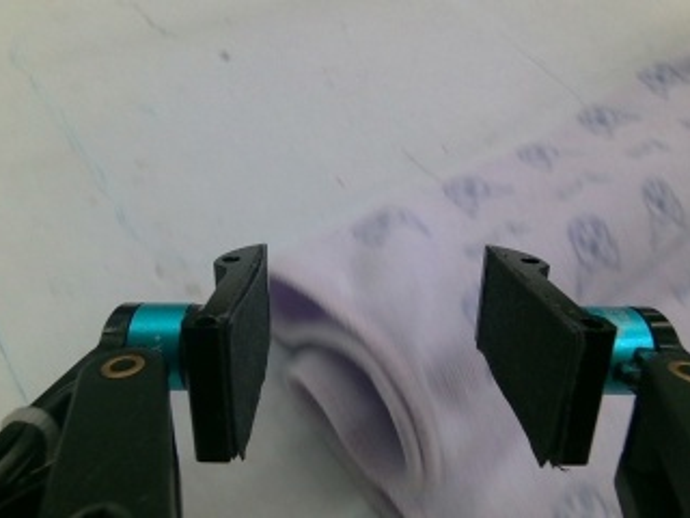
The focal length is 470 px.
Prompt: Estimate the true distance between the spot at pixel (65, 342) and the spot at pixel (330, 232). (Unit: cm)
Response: roughly 10.5 cm

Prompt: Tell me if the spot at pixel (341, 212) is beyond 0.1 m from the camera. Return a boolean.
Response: True

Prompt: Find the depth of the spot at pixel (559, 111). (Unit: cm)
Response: Looks like 28.9 cm.

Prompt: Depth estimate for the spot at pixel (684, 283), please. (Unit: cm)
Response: Somewhere near 22.9 cm.

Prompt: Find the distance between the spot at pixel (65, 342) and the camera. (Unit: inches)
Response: About 5.9 in.

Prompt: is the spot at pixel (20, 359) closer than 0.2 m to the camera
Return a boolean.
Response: True

